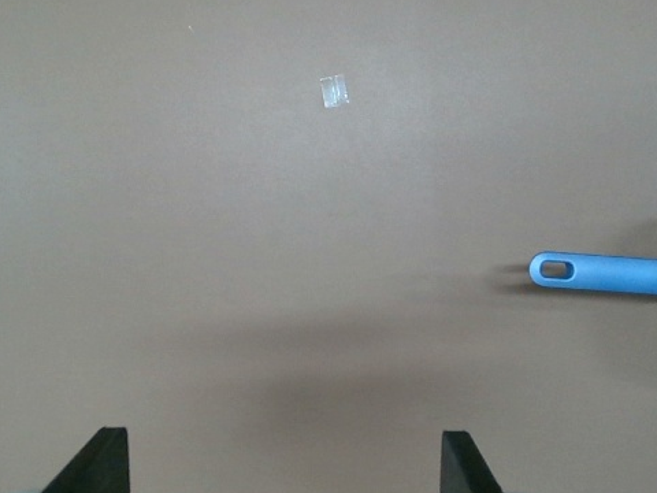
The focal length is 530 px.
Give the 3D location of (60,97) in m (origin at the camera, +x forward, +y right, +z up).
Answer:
(0.538, -0.276, 0.153)

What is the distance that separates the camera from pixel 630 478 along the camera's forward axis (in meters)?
0.568

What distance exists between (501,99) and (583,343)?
10.38 inches

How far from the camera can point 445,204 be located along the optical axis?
0.537 meters

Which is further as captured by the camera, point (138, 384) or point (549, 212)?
point (138, 384)

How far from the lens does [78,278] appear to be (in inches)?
22.19

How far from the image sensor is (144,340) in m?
0.570

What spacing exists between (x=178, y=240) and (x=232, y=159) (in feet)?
0.334

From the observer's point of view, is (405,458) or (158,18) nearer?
(158,18)

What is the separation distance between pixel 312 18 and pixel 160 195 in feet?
0.772

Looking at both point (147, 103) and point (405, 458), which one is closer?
point (147, 103)

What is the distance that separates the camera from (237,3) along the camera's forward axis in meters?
0.519

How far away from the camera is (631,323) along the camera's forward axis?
54.6 centimetres

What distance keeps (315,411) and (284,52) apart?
37.5 centimetres

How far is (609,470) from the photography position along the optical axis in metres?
0.568

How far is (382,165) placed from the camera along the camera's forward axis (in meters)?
0.534

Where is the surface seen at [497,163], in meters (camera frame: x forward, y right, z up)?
(0.530, 0.168, 0.083)
